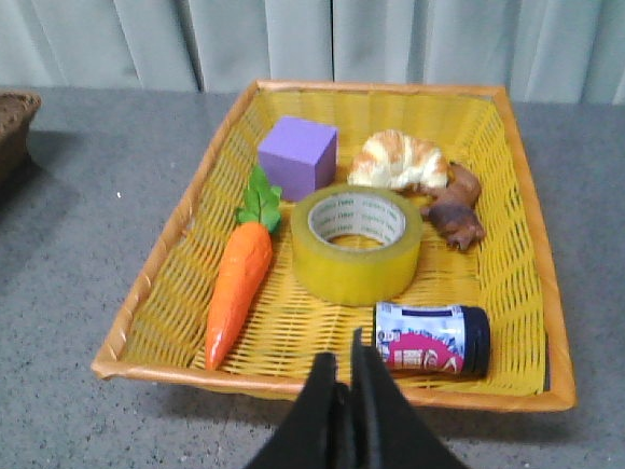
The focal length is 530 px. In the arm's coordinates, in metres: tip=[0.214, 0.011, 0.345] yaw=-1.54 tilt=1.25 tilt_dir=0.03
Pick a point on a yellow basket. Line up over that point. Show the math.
Yellow basket: pixel (505, 274)
Spot straight below the gripper: below the picture
Gap right in the picture ≈ 0.122 m
Gap up in the picture ≈ 0.242 m
Picture right, in the arm's axes = (cos(yaw), sin(yaw)) = (cos(-1.54), sin(-1.54)) = (0.031, -1.000)
Picture up, in the arm's axes = (-sin(yaw), cos(yaw)) = (1.000, 0.031)
Move = gap right × picture right + gap up × picture up = 0.122 × (0.031, -1.000) + 0.242 × (1.000, 0.031) = (0.246, -0.114) m
Target = tip + move = (0.214, 0.011) + (0.246, -0.114) = (0.460, -0.103) m
Length of the move = √(0.246² + (-0.114)²) = 0.271 m
Lined up before moving (within 0.02 m)? 0.271 ≥ 0.02, so no
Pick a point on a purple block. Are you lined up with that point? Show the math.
Purple block: pixel (296, 153)
Spot straight below the gripper: below the picture
Gap right in the picture ≈ -0.047 m
Gap up in the picture ≈ 0.371 m
Picture right, in the arm's axes = (cos(yaw), sin(yaw)) = (cos(-1.54), sin(-1.54)) = (0.031, -1.000)
Picture up, in the arm's axes = (-sin(yaw), cos(yaw)) = (1.000, 0.031)
Move = gap right × picture right + gap up × picture up = -0.047 × (0.031, -1.000) + 0.371 × (1.000, 0.031) = (0.370, 0.059) m
Target = tip + move = (0.214, 0.011) + (0.370, 0.059) = (0.584, 0.070) m
Length of the move = √(0.370² + 0.059²) = 0.375 m
Lined up (within 0.02 m)? 0.375 ≥ 0.02, so no
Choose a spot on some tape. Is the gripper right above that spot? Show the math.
Tape: pixel (345, 275)
Spot straight below the gripper: below the picture
Gap right in the picture ≈ -0.005 m
Gap up in the picture ≈ 0.233 m
Picture right, in the arm's axes = (cos(yaw), sin(yaw)) = (cos(-1.54), sin(-1.54)) = (0.031, -1.000)
Picture up, in the arm's axes = (-sin(yaw), cos(yaw)) = (1.000, 0.031)
Move = gap right × picture right + gap up × picture up = -0.005 × (0.031, -1.000) + 0.233 × (1.000, 0.031) = (0.233, 0.012) m
Target = tip + move = (0.214, 0.011) + (0.233, 0.012) = (0.447, 0.023) m
Length of the move = √(0.233² + 0.012²) = 0.233 m
Lined up (within 0.02 m)? 0.233 ≥ 0.02, so no
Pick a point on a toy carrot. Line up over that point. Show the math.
Toy carrot: pixel (247, 256)
Spot straight below the gripper: below the picture
Gap right in the picture ≈ -0.085 m
Gap up in the picture ≈ 0.263 m
Picture right, in the arm's axes = (cos(yaw), sin(yaw)) = (cos(-1.54), sin(-1.54)) = (0.031, -1.000)
Picture up, in the arm's axes = (-sin(yaw), cos(yaw)) = (1.000, 0.031)
Move = gap right × picture right + gap up × picture up = -0.085 × (0.031, -1.000) + 0.263 × (1.000, 0.031) = (0.260, 0.093) m
Target = tip + move = (0.214, 0.011) + (0.260, 0.093) = (0.474, 0.104) m
Length of the move = √(0.260² + 0.093²) = 0.276 m
Lined up before moving (within 0.02 m)? 0.276 ≥ 0.02, so no
